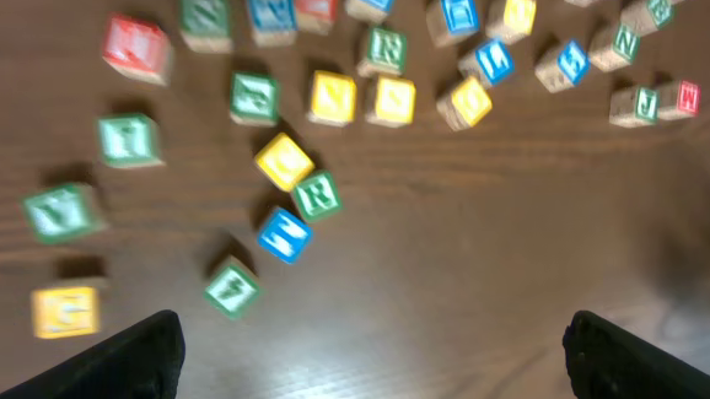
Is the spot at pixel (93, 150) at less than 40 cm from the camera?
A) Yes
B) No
A
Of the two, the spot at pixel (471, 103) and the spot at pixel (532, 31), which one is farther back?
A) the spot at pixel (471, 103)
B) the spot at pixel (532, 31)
B
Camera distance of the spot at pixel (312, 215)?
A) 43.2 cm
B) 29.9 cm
B
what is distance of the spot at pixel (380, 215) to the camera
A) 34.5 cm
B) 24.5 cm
A
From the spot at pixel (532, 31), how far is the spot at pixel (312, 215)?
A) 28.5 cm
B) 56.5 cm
A
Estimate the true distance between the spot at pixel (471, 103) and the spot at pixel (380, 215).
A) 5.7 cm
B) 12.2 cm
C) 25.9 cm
B
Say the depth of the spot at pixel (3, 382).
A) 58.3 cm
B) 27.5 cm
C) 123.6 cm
B
